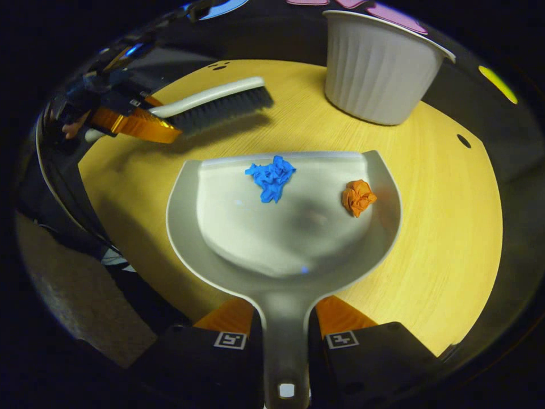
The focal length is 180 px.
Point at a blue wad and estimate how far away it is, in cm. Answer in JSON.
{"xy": [271, 177], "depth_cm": 17.4}
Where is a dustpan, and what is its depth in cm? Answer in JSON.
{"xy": [283, 227], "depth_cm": 16.9}
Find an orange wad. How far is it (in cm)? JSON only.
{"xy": [359, 196], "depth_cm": 16.2}
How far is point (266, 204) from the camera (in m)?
0.18
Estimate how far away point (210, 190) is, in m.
0.18
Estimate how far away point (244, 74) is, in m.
0.38
